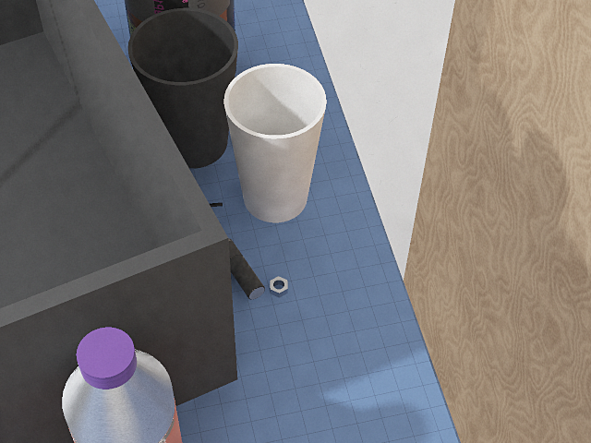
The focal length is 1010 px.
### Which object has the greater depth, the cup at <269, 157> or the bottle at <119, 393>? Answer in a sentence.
Given the cup at <269, 157> and the bottle at <119, 393>, the farther one from the lens is the cup.

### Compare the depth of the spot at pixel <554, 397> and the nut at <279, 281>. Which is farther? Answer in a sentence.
Looking at the spot at pixel <554, 397> and the nut at <279, 281>, the one further back is the spot at pixel <554, 397>.

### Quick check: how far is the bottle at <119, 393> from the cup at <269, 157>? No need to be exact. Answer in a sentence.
Measured in 3D, the distance from the bottle at <119, 393> to the cup at <269, 157> is 23 cm.

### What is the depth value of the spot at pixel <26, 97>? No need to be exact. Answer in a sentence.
The spot at pixel <26, 97> appears at a camera distance of 86 cm.

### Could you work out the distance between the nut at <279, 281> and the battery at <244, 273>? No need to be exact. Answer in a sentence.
The estimated distance from the battery at <244, 273> to the nut at <279, 281> is 3 cm.

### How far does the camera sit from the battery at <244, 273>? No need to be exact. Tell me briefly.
The battery at <244, 273> sits 74 cm from the camera.

